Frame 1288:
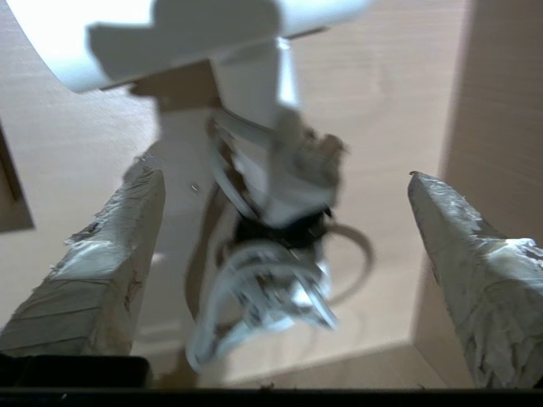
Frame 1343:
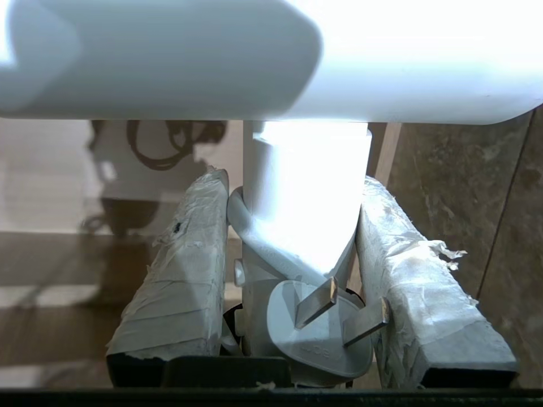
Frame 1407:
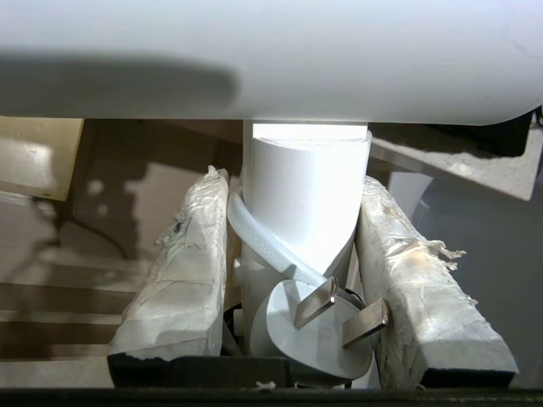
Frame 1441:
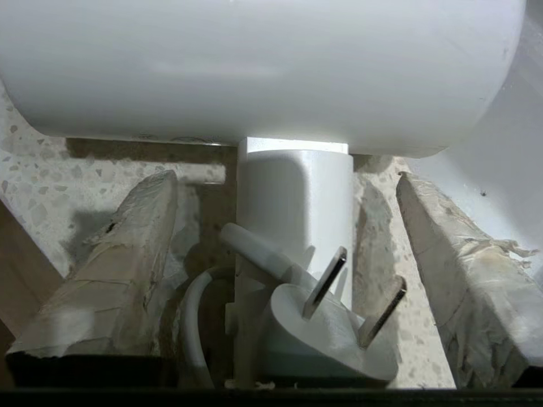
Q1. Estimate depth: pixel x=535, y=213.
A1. 296 mm

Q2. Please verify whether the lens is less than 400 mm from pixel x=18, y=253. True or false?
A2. false

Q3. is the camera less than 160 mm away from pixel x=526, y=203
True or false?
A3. false

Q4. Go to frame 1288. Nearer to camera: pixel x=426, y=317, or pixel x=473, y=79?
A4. pixel x=473, y=79

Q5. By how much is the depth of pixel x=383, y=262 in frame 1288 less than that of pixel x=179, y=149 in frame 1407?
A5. 247 mm

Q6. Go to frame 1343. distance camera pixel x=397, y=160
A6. 504 mm

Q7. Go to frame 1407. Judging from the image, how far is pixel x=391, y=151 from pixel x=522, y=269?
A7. 886 mm

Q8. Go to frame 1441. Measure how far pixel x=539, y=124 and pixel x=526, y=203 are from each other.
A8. 75 mm

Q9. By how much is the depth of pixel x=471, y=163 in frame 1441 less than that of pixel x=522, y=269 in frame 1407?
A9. 658 mm

